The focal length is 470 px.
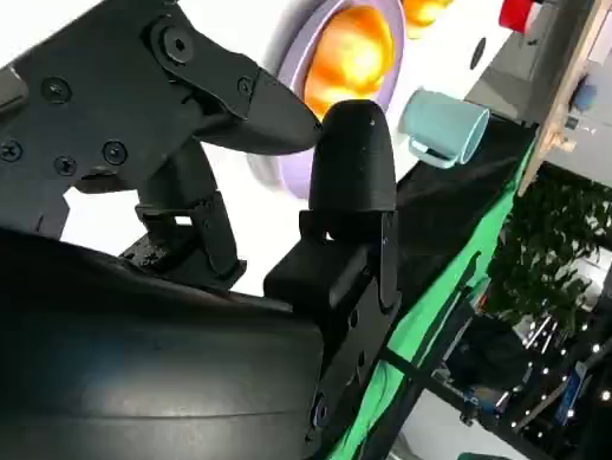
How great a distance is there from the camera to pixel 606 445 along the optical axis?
14.955ft

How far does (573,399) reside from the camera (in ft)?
16.156

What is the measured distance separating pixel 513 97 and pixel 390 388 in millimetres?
1657

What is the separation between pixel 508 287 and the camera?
3.718m

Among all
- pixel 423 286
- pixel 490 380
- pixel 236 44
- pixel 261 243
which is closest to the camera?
pixel 236 44

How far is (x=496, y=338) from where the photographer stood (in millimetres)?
2948

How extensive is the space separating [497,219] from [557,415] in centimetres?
491.2

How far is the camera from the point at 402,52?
17.76 inches

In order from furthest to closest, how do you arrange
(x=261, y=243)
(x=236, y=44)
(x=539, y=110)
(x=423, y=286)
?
(x=539, y=110) > (x=423, y=286) > (x=261, y=243) > (x=236, y=44)

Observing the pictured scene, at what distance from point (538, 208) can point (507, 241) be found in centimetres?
34.1

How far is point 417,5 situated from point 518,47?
1797 mm

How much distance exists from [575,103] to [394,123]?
1855 mm

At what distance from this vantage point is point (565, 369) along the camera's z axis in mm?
4936

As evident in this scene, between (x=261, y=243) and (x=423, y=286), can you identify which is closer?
(x=261, y=243)

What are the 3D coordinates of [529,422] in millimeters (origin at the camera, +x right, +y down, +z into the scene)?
(2551, 2200, 5135)

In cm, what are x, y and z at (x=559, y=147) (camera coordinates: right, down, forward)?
(123.2, -40.3, 216.6)

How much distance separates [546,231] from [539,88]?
185.8 cm

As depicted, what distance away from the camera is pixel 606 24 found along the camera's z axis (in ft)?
5.608

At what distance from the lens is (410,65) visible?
547 millimetres

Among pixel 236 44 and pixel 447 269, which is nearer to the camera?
pixel 236 44

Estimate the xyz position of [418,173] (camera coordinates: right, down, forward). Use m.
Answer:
(0.264, -0.133, 1.069)

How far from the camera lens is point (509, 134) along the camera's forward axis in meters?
1.078
